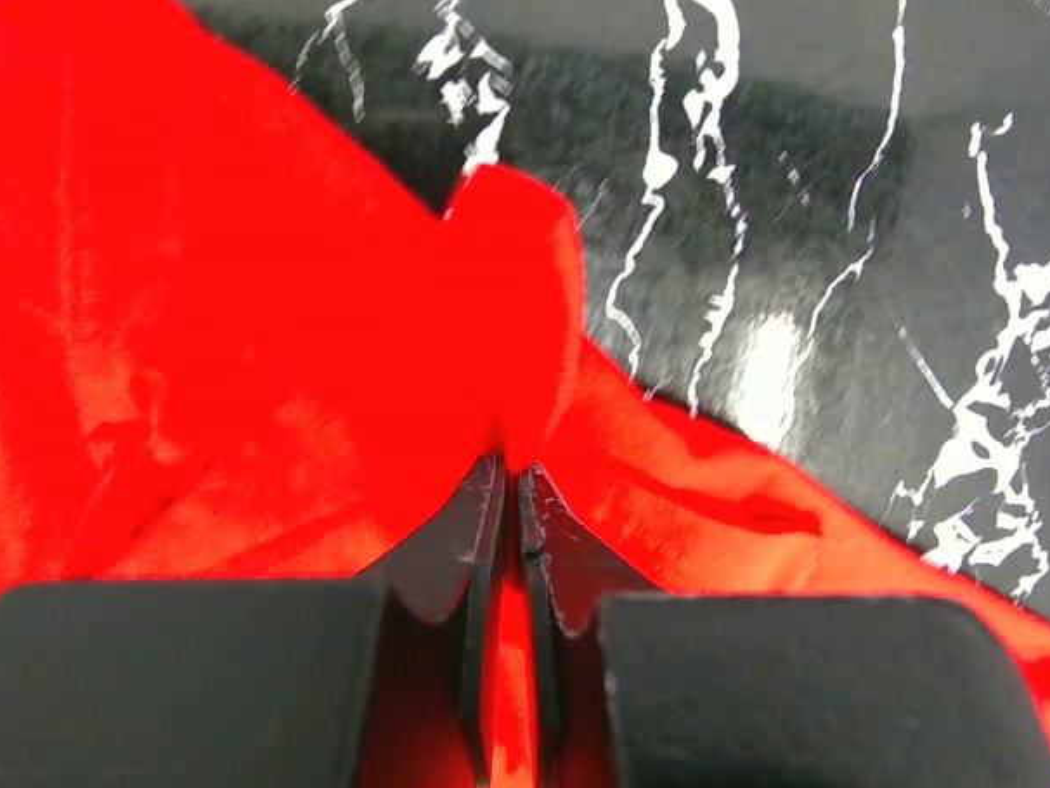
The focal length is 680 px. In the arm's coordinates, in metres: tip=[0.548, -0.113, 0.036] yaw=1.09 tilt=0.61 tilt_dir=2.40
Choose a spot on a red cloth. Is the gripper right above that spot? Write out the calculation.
Red cloth: pixel (243, 364)
Where the gripper would land: (512, 480)
Gap right in the picture ~ -0.055 m
Gap up in the picture ~ 0.025 m
Picture right, in the arm's axes = (cos(yaw), sin(yaw)) = (cos(1.09), sin(1.09)) = (0.462, 0.887)
Picture up, in the arm's axes = (-sin(yaw), cos(yaw)) = (-0.887, 0.462)
Move = gap right * picture right + gap up * picture up = -0.055 * (0.462, 0.887) + 0.025 * (-0.887, 0.462) = (-0.048, -0.037) m
Goal = tip + move = (0.548, -0.113) + (-0.048, -0.037) = (0.500, -0.150) m
Length of the move = sqrt((-0.048)**2 + (-0.037)**2) = 0.061 m
Lined up (within 0.02 m)? 0.061 >= 0.02, so no
